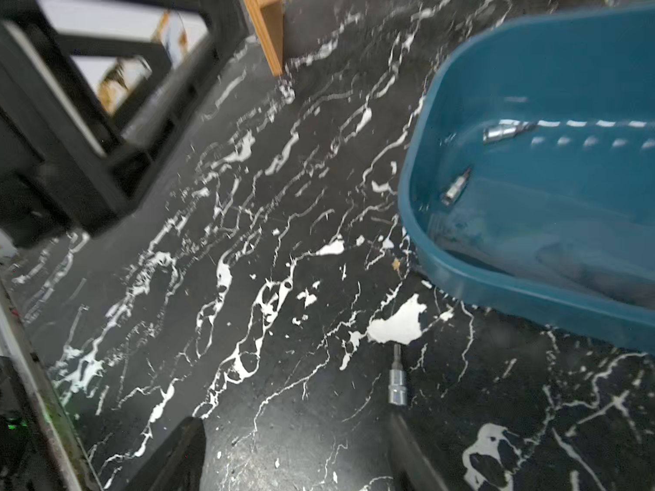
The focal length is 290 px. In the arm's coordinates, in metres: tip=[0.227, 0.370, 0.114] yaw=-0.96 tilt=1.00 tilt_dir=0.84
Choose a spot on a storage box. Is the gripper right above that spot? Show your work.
Storage box: pixel (407, 193)
Going straight down, the gripper lands at: (352, 431)
Offset right in the picture ≈ 0.050 m
Offset up in the picture ≈ 0.104 m
Picture right, in the arm's axes = (cos(yaw), sin(yaw)) = (cos(-0.96), sin(-0.96)) = (0.574, -0.819)
Picture up, in the arm's axes = (-sin(yaw), cos(yaw)) = (0.819, 0.574)
Move = offset right × picture right + offset up × picture up = 0.050 × (0.574, -0.819) + 0.104 × (0.819, 0.574) = (0.114, 0.019) m
New position = tip + move = (0.227, 0.370) + (0.114, 0.019) = (0.341, 0.389) m
Distance to move = √(0.114² + 0.019²) = 0.116 m
Lined up (within 0.02 m)? 0.116 ≥ 0.02, so no
